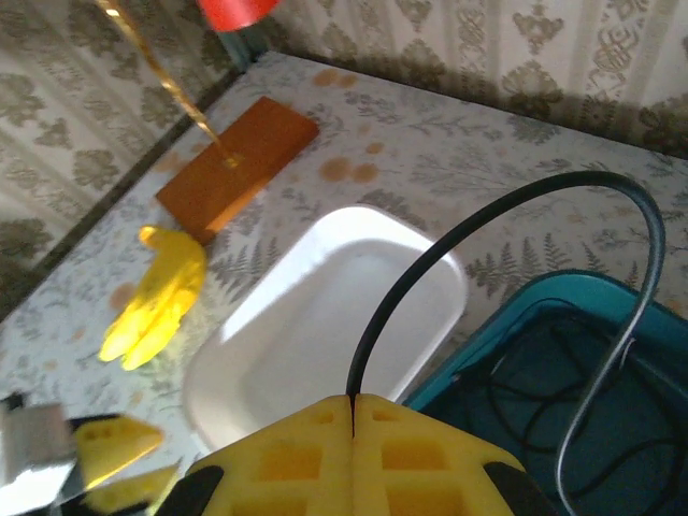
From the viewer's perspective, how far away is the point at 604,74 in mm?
387

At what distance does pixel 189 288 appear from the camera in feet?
1.51

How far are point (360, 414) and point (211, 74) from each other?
2.498ft

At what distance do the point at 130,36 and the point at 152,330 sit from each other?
11.31 inches

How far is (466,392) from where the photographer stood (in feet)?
1.10

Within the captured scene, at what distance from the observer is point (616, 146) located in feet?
1.35

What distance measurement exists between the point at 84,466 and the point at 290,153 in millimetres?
389

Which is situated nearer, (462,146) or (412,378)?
(412,378)

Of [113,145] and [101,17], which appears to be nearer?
[101,17]

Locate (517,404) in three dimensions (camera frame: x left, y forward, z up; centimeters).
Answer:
(-13.3, 32.5, -11.5)

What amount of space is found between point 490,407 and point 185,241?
0.35 m

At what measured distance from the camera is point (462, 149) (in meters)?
0.47

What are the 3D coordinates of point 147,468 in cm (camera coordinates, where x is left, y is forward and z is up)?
(19.0, 39.6, -20.1)

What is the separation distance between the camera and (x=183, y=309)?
17.97 inches

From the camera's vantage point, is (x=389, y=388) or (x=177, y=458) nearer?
(x=389, y=388)

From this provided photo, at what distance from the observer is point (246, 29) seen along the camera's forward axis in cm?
69.8

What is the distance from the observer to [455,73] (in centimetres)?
50.1
